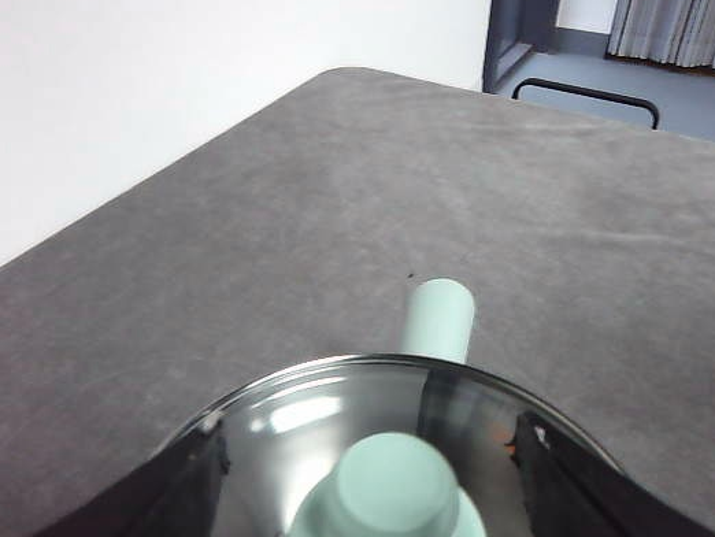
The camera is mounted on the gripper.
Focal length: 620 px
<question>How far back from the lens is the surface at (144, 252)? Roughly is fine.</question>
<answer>52 cm</answer>
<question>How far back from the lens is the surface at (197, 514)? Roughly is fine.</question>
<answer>11 cm</answer>
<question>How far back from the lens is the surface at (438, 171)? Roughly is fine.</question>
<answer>63 cm</answer>
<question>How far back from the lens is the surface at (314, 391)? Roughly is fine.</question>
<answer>22 cm</answer>
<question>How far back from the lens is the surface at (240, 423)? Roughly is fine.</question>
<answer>21 cm</answer>
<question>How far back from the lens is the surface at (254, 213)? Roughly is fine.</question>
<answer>57 cm</answer>
